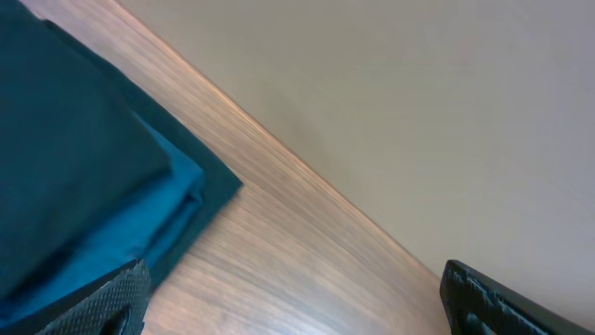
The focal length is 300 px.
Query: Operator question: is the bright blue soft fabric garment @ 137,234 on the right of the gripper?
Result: no
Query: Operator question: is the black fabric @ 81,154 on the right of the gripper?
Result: no
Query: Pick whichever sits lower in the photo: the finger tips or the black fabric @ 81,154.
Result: The finger tips are lower in the photo.
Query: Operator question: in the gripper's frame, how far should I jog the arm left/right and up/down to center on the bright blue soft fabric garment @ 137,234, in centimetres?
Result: The alignment correction needed for the bright blue soft fabric garment @ 137,234 in the end effector's frame is 14 centimetres left and 9 centimetres down.
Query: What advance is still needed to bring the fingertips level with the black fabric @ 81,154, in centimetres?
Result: Along the gripper's pointing direction, the black fabric @ 81,154 lies ahead of the fingertips by 13 centimetres.
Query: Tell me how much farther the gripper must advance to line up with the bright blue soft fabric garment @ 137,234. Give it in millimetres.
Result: Depth-wise, along the approach, the bright blue soft fabric garment @ 137,234 lies in front of the fingers by 134 millimetres.
